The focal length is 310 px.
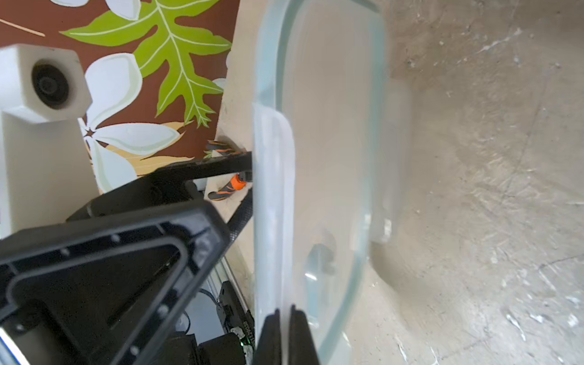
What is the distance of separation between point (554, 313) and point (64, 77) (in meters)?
0.273

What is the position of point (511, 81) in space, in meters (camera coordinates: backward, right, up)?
(-0.174, 0.124, 0.054)

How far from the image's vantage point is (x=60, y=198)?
0.477 feet

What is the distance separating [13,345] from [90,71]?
0.444 m

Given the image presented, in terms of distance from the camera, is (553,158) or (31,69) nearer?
(31,69)

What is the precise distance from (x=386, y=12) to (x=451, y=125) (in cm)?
10.0

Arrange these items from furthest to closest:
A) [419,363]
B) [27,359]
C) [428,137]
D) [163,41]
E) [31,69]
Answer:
[163,41]
[419,363]
[428,137]
[31,69]
[27,359]

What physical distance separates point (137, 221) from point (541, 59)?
0.205m

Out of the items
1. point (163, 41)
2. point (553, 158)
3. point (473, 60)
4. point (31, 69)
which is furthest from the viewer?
point (163, 41)

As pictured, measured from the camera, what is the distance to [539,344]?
0.177 m

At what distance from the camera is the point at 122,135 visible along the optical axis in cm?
49.9

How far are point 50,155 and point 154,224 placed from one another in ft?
0.295

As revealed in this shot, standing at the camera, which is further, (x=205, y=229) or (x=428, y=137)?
(x=428, y=137)

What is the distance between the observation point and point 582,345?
16.2cm

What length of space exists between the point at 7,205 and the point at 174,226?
92 mm

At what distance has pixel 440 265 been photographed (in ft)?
0.711

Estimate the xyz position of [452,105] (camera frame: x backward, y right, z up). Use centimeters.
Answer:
(-20.1, 10.4, 4.8)

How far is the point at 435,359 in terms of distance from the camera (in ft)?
0.742

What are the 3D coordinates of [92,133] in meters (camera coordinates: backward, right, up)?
(-0.472, -0.321, 0.075)

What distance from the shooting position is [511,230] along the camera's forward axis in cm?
18.2

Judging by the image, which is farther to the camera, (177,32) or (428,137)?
(177,32)

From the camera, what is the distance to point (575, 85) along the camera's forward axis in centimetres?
15.3

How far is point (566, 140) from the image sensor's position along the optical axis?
15.8 cm
